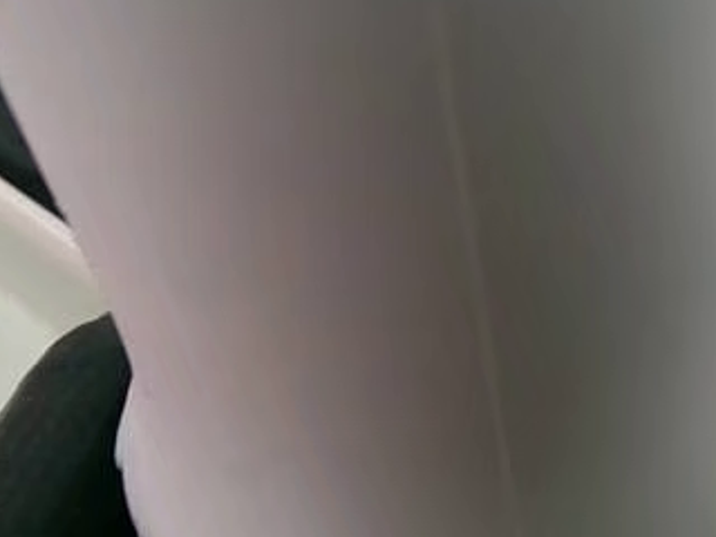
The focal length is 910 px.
**Question:** What is the true 3D distance from the spot at (526, 249) to the spot at (591, 531), in mm?
**Answer:** 18 millimetres

**Question:** What's the as-the-crow-flies distance from the spot at (479, 531) to the spot at (428, 77), in mm?
**Answer:** 28 millimetres

**Question:** Depth estimate for the spot at (19, 473), please. (Unit: mm)
**Answer:** 67 millimetres

**Question:** how far apart the spot at (688, 464) and the spot at (133, 347)
(Unit: mm)
**Answer:** 37 millimetres

